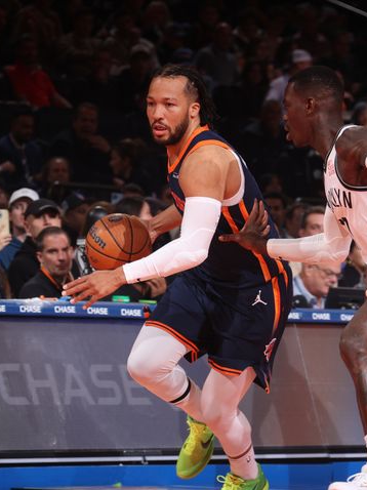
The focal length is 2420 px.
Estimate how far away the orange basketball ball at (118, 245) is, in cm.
1182.4
